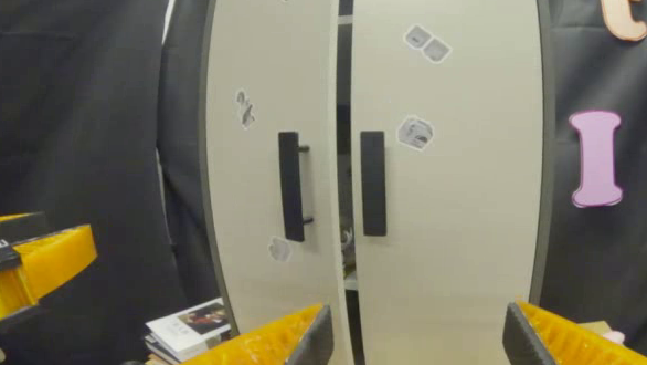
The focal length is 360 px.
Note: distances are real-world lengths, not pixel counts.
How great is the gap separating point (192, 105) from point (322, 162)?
920 millimetres

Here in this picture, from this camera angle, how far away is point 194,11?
1141mm

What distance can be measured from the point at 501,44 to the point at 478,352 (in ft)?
1.667

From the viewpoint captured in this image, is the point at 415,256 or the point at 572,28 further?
the point at 572,28

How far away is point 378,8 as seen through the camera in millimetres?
412

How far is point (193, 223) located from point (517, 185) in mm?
1119

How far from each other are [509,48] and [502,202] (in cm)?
22.9

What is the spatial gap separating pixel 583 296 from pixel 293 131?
1.050 metres

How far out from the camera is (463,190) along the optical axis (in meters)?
0.412

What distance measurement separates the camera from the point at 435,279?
444 millimetres

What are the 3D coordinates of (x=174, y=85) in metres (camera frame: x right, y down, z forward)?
(-0.569, -0.386, 1.181)

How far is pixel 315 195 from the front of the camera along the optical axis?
0.433m

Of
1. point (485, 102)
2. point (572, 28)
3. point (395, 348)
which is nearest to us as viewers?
point (485, 102)

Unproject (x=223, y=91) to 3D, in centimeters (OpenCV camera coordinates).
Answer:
(-15.7, -15.1, 50.4)

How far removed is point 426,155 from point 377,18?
217mm

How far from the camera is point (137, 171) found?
3.720ft

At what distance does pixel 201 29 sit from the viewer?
113.3cm

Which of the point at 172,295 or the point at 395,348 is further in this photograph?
the point at 172,295

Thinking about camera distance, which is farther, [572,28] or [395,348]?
[572,28]

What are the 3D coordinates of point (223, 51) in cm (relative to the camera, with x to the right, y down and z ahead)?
(-16.5, -22.2, 49.7)

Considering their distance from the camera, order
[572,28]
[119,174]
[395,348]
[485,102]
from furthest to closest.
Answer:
[119,174], [572,28], [395,348], [485,102]

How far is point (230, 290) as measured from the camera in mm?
564

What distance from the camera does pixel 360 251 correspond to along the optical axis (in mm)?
475
